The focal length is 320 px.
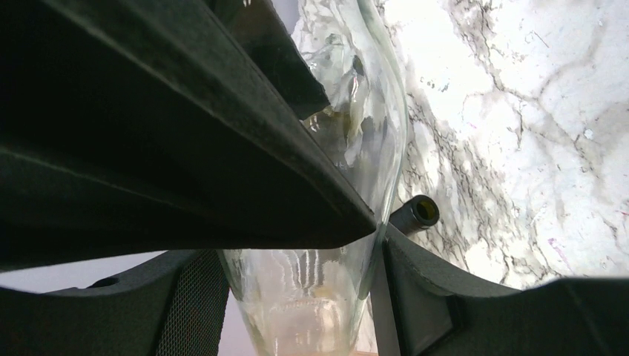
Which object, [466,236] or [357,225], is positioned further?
[466,236]

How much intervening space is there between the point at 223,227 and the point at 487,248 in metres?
0.27

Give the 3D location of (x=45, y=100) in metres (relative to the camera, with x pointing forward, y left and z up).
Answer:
(0.039, 0.033, 0.010)

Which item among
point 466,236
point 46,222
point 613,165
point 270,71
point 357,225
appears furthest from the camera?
point 466,236

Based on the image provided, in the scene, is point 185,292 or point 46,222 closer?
point 46,222

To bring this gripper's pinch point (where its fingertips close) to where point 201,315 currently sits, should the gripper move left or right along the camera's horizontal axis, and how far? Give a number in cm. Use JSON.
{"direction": "left", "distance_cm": 2.9}

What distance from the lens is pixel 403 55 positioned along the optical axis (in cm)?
36.3

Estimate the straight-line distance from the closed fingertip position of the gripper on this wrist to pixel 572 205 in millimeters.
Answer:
188

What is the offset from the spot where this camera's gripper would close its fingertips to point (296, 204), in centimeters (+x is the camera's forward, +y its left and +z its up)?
(-8.7, -0.3, 1.4)

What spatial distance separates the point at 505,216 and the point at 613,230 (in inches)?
2.74

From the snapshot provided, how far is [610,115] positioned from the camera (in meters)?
0.19

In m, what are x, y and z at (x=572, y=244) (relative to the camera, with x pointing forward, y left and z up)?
(0.212, -0.170, -0.042)

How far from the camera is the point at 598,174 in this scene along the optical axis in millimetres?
198

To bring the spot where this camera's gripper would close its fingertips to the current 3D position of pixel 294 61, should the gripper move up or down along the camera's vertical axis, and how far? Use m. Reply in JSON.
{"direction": "up", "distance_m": 0.061}

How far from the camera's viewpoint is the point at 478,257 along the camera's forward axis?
0.921 feet

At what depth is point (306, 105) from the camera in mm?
121

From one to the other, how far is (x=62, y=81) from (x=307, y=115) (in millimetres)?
88

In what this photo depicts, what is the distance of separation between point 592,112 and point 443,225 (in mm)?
155

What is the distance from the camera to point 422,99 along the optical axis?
13.32 inches

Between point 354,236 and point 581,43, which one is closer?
point 354,236

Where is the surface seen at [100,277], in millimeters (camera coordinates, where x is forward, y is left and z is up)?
(572, 390, -171)

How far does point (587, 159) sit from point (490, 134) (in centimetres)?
7.4

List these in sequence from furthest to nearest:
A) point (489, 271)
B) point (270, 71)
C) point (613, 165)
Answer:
point (489, 271) > point (613, 165) > point (270, 71)

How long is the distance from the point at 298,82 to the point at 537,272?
230 millimetres

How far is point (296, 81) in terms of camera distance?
0.385 feet

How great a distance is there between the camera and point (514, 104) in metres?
0.24

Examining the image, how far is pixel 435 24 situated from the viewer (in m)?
0.32
